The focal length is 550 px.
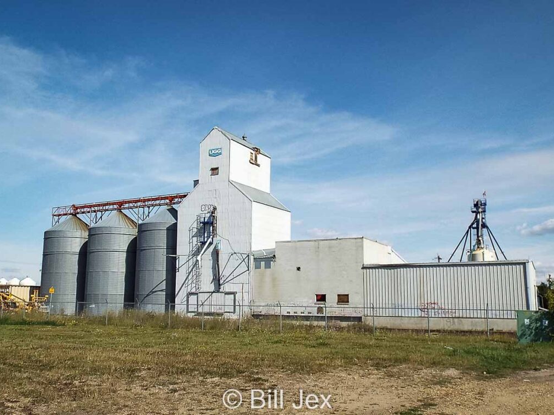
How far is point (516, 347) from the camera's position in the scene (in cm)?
2665

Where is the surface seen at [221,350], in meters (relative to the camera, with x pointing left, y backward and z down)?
(2.63, -25.95, 6.73)

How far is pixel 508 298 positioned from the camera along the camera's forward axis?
3824 centimetres

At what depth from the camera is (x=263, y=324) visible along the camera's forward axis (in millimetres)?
40344

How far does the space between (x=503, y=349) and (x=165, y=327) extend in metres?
24.7

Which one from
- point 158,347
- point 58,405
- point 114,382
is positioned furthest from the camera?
point 158,347

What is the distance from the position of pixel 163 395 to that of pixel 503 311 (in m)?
29.6

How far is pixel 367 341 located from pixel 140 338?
13216 millimetres

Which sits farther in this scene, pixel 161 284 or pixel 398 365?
pixel 161 284

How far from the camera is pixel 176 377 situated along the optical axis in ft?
59.0

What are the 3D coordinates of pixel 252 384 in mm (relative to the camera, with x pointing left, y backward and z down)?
(748, -17078, 5480)

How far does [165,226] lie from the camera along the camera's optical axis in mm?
56036

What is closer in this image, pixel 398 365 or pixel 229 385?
pixel 229 385

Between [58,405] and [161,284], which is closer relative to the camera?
[58,405]

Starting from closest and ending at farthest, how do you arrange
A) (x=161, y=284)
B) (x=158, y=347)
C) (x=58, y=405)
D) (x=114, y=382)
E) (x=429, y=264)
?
1. (x=58, y=405)
2. (x=114, y=382)
3. (x=158, y=347)
4. (x=429, y=264)
5. (x=161, y=284)

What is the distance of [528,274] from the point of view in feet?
123

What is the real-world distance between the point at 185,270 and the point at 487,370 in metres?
36.6

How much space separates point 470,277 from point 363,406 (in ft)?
92.1

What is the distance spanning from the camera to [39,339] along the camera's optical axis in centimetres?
3130

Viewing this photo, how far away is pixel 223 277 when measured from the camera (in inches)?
2003

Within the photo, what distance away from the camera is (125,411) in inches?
520

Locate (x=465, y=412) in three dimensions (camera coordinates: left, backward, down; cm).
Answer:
(-458, -1337, 498)

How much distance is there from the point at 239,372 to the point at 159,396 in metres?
4.56
